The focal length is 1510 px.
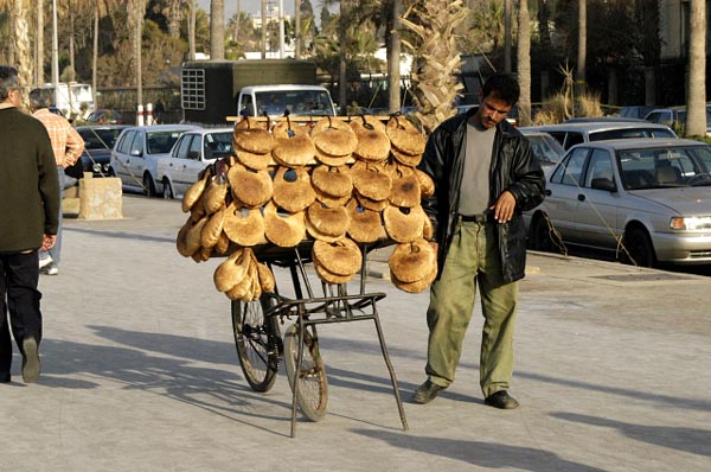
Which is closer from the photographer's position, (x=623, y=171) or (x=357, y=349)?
(x=357, y=349)

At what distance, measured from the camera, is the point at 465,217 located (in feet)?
28.5

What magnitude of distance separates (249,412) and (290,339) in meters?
0.60

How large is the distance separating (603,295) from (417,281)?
6021 mm

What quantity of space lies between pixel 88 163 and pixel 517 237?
28961mm

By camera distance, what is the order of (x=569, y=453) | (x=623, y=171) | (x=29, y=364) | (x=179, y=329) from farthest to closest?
(x=623, y=171)
(x=179, y=329)
(x=29, y=364)
(x=569, y=453)

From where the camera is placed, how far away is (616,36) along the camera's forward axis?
188 feet

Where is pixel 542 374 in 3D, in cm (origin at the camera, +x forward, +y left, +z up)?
(998, -123, -91)

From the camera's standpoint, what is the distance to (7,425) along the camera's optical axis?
27.4 ft

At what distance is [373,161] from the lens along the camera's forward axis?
8273 millimetres

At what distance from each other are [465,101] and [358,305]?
54.3 m

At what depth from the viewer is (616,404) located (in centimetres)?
888

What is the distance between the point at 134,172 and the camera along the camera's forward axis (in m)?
32.5

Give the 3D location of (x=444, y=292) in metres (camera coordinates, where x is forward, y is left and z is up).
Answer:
(8.74, -0.52, -0.33)

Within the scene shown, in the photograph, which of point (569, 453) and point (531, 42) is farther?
point (531, 42)

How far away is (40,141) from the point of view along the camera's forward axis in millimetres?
9688

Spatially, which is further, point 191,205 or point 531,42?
point 531,42

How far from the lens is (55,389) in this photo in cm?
950

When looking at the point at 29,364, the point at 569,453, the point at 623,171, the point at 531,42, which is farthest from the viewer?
the point at 531,42

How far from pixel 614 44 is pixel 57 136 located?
1759 inches

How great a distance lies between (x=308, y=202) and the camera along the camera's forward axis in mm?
8016

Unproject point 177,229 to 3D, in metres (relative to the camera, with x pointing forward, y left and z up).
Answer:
(21.75, 2.56, 0.09)

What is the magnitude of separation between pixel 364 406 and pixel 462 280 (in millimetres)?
932
